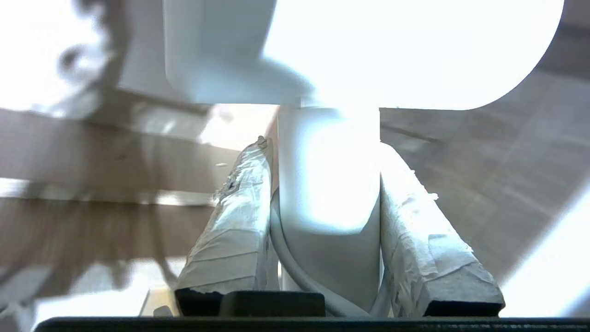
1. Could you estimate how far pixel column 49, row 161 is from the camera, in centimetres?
Pixel column 49, row 161 lies at roughly 27.3 centimetres from the camera.
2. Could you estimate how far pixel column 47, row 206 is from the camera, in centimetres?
Pixel column 47, row 206 lies at roughly 24.9 centimetres from the camera.
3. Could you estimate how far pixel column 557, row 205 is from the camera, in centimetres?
Pixel column 557, row 205 lies at roughly 26.5 centimetres from the camera.
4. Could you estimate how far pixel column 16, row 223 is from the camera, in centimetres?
Pixel column 16, row 223 lies at roughly 23.0 centimetres from the camera.
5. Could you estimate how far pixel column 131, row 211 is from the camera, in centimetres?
Pixel column 131, row 211 lies at roughly 28.1 centimetres from the camera.
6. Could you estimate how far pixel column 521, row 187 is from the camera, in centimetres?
Pixel column 521, row 187 lies at roughly 28.7 centimetres from the camera.
